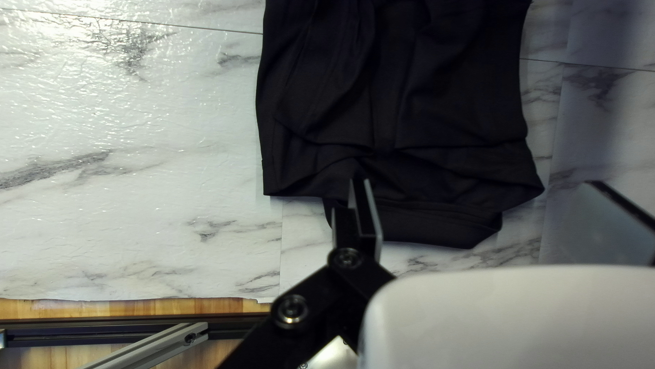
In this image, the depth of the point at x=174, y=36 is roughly 0.34 m.
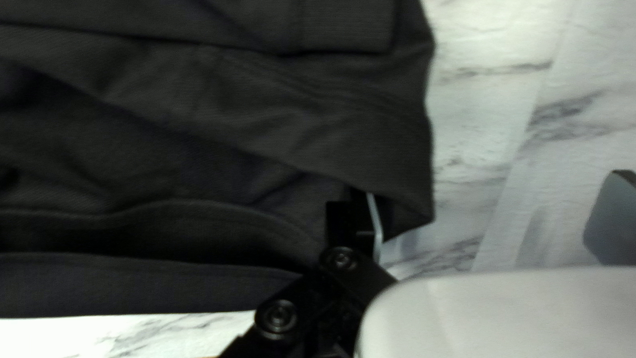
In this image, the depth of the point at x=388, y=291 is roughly 0.08 m.
